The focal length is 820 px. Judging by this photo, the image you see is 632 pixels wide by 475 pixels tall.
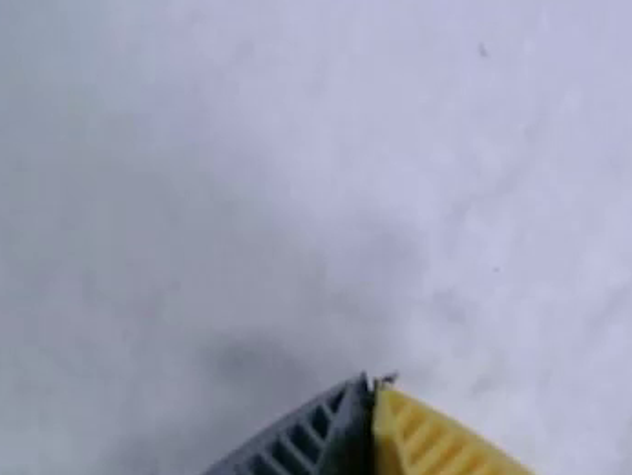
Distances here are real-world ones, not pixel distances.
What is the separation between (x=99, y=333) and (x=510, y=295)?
2.68 inches

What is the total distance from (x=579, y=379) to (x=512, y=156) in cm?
3.9

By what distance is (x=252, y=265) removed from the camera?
0.138 m

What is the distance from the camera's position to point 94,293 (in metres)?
0.141

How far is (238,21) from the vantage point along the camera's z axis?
0.136 m

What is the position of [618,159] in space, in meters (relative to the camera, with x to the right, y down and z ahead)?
(0.049, -0.013, 0.130)

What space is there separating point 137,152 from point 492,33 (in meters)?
0.060

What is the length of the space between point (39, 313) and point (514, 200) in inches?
3.15

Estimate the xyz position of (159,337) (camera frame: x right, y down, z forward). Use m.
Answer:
(-0.025, 0.016, 0.140)

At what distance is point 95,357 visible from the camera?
0.141m

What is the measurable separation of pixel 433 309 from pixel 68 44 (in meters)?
0.072

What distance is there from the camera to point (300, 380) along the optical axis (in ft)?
0.451

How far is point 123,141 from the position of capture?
0.139 metres

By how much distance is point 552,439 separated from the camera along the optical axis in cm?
13.3

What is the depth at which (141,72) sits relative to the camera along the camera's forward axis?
13.8cm

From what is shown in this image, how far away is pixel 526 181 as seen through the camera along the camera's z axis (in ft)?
0.432

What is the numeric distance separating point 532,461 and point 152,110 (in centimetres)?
8.5

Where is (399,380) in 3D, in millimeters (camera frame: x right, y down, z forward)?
(14, 24, 136)
